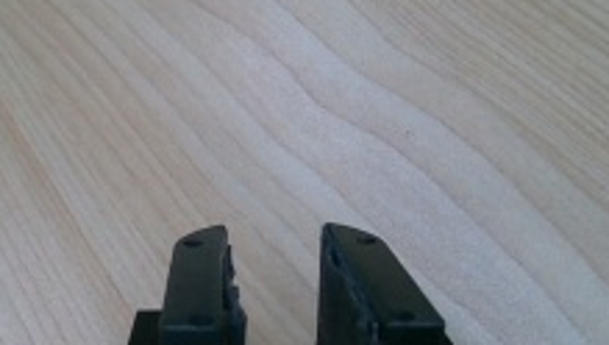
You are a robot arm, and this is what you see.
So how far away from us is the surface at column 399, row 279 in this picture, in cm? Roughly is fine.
8 centimeters
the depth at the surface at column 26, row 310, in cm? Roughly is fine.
14 centimeters
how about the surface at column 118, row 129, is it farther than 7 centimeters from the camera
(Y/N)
Y
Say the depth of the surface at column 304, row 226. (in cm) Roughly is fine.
15 centimeters
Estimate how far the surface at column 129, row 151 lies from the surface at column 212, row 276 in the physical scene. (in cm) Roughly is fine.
8 centimeters
